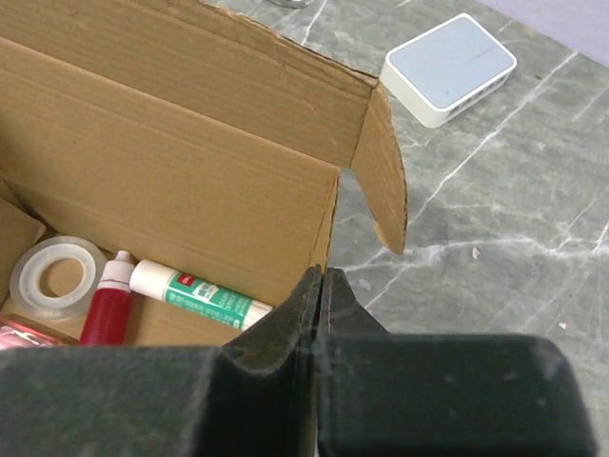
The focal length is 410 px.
Prompt: Next: depth of the spot at [569, 52] minus depth of the spot at [520, 272]. Report lengths in millimeters. No need to be exact.
Response: 93 mm

Prompt: Next: depth of the spot at [67, 285] minus depth of the spot at [99, 131]. Report lengths in millimeters. No need to be exact.
Response: 71 mm

Prompt: Next: depth of the spot at [430, 99] minus depth of the spot at [292, 248]. Report lengths in millimeters. No need to be exact.
Response: 109 mm

Prompt: How far away does the spot at [510, 228] sit from the point where this was shot (millimeters)? No need to be exact.
Response: 296 mm

Prompt: Taking depth into account, what's the distance between the spot at [520, 272] and the spot at [67, 285] (millimeters)? No need to be exact.
Response: 294 mm

Prompt: What's the as-the-crow-flies distance from the spot at [510, 228] to the spot at [292, 248] (millimeters)? No need to be exact.
Response: 186 mm

